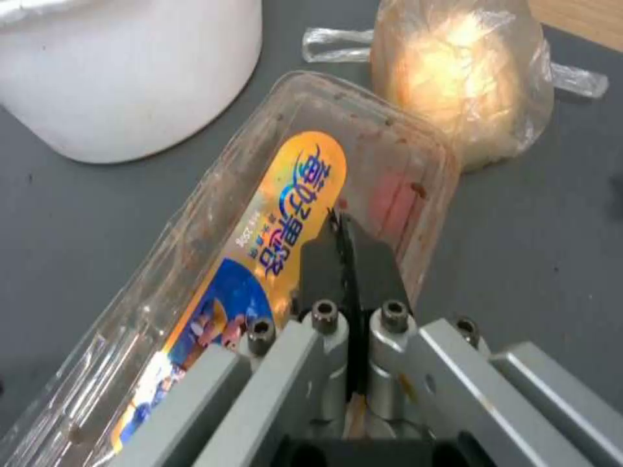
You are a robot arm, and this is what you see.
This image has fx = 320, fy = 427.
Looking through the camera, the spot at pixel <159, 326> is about 16 cm away.
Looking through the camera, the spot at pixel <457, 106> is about 17 cm away.
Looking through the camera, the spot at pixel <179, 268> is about 17 cm away.
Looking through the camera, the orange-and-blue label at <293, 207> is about 14 cm away.
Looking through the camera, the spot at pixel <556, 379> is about 7 cm away.
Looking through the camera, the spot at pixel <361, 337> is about 10 cm away.
